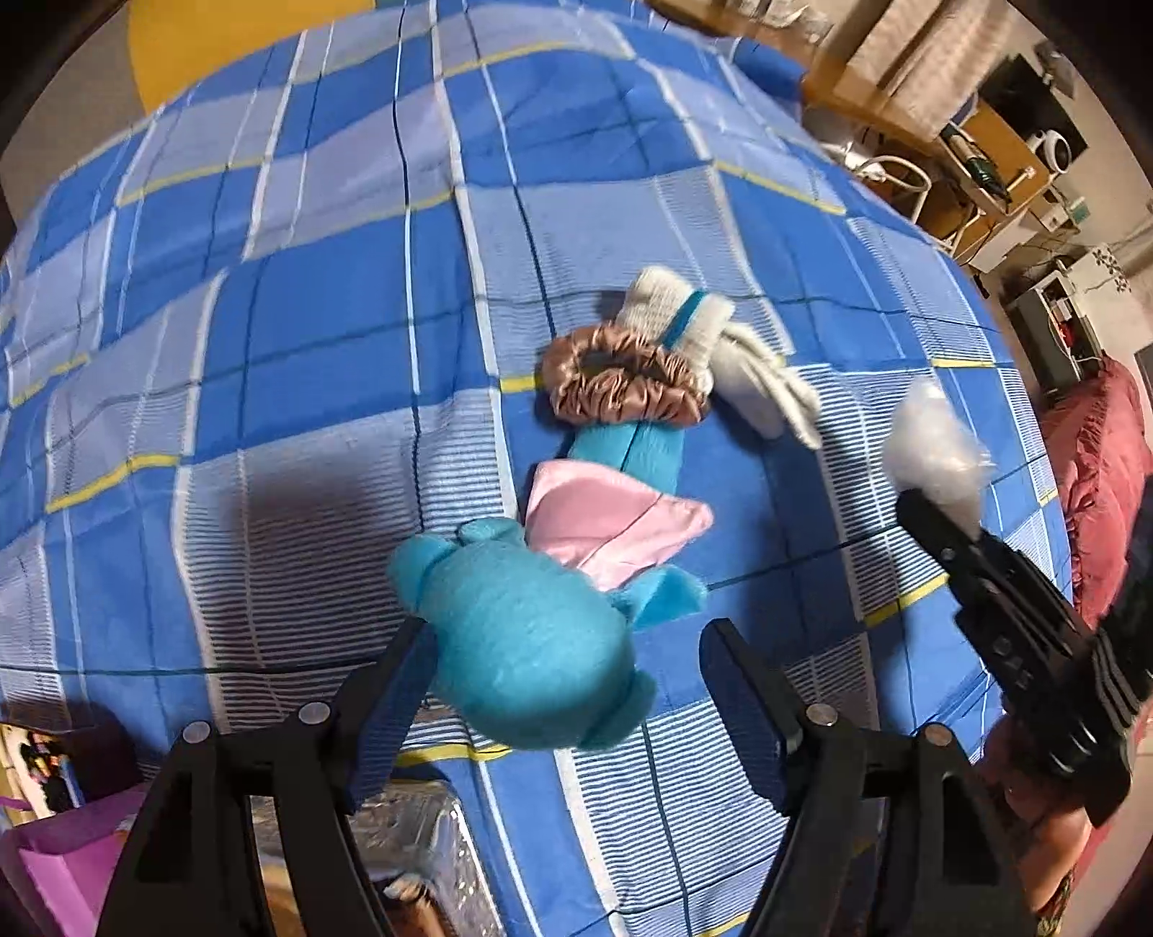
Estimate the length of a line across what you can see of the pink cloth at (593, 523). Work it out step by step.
Physical size ≈ 6.2 cm
Opposite edges: (529, 499), (673, 554)
Size in pixels = sqrt((673 - 529)^2 + (554 - 499)^2) = 154 px
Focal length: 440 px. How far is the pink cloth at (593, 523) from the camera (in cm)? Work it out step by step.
Depth = focal length * physical size / size in pixels = 440 * 6.2 / 154 = 17.7 cm
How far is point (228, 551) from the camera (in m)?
0.166
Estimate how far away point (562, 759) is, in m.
0.171
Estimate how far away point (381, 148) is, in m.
0.247
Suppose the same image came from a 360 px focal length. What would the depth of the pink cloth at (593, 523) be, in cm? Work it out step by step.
Depth = focal length * physical size / size in pixels = 360 * 6.2 / 154 = 14.5 cm
